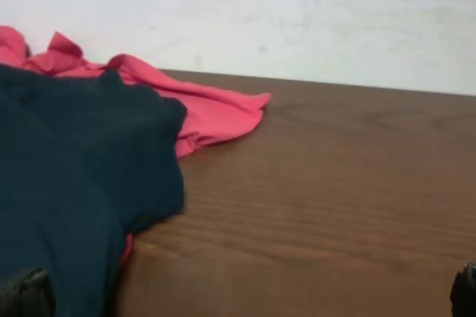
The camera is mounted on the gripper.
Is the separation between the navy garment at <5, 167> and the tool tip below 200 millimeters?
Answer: No
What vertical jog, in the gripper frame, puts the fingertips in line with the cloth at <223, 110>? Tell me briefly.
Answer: You'd move 122 millimeters down.
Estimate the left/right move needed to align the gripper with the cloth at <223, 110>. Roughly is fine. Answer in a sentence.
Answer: For the fingers to line up with the cloth at <223, 110>, the hand should shift 38 millimeters left.
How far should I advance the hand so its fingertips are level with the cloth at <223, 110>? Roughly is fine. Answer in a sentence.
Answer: Projected onto the approach axis, the distance from the fingertips to the cloth at <223, 110> comes to 398 millimeters.
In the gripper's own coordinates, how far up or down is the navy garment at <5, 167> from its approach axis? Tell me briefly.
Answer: It's 72 millimeters down in the gripper's frame.
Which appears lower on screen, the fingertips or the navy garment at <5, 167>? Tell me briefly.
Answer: The fingertips are lower in the 2D image.
